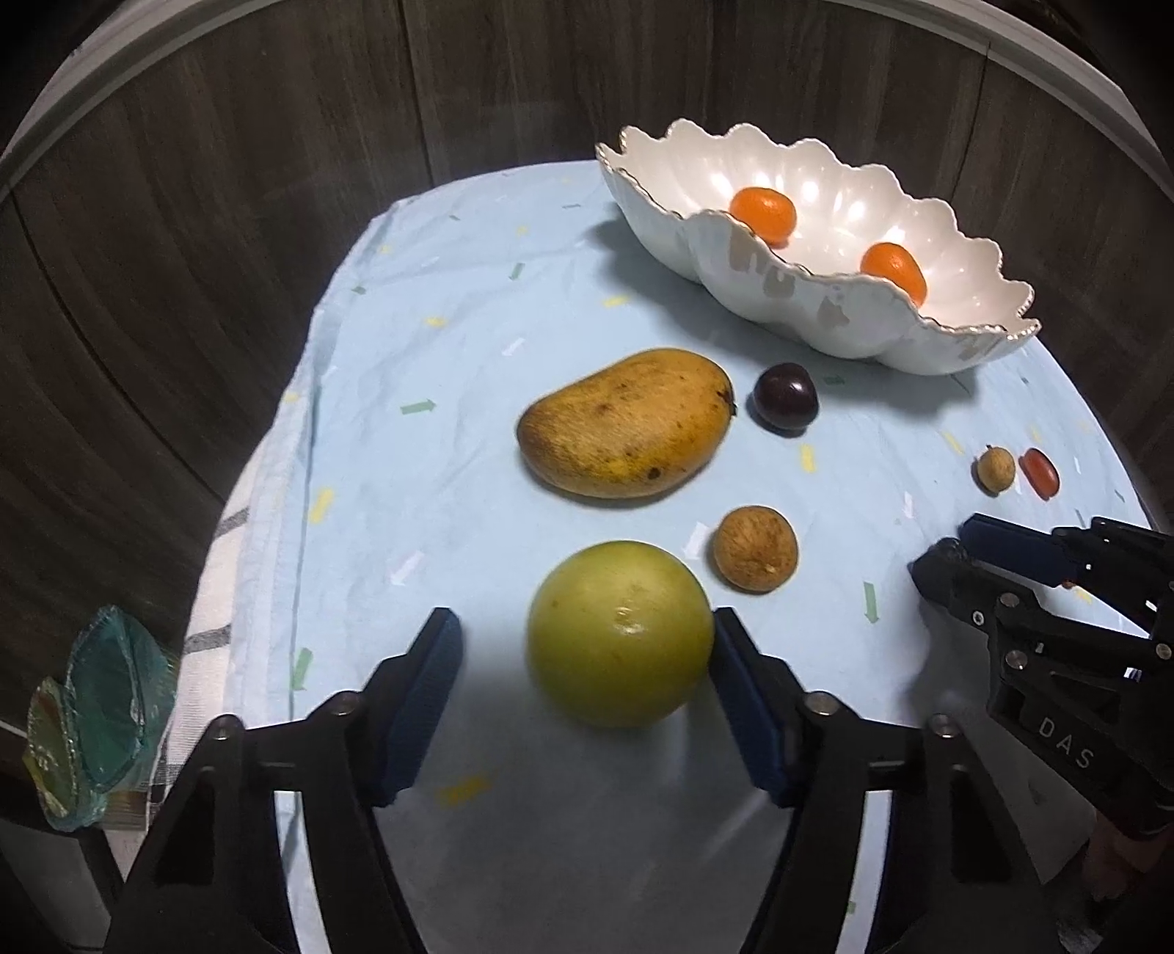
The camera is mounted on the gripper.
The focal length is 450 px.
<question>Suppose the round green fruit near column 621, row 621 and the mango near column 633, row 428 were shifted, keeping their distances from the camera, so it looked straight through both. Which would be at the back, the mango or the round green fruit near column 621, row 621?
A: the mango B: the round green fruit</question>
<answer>A</answer>
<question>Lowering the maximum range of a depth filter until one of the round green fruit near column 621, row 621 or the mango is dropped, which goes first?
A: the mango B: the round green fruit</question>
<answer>A</answer>
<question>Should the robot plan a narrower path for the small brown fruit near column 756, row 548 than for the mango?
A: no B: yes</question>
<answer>B</answer>
